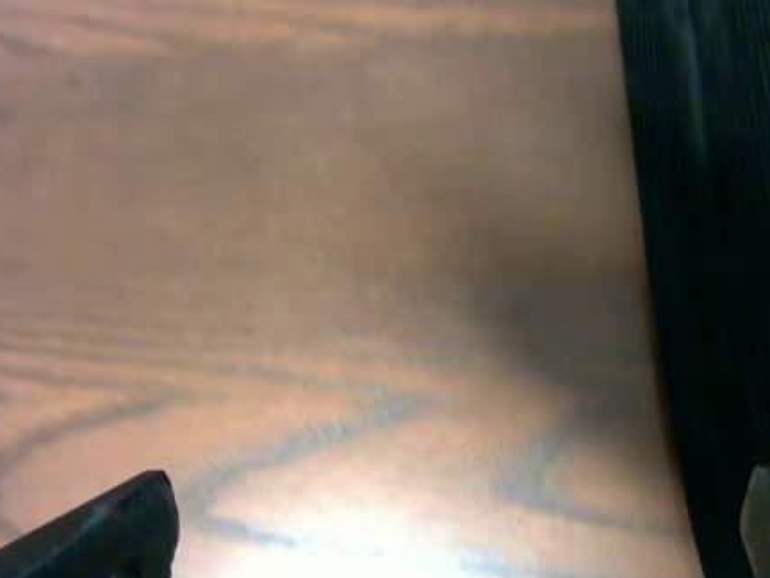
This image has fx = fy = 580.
gripper tip distance to the black cloth at (763,343):
20 centimetres.
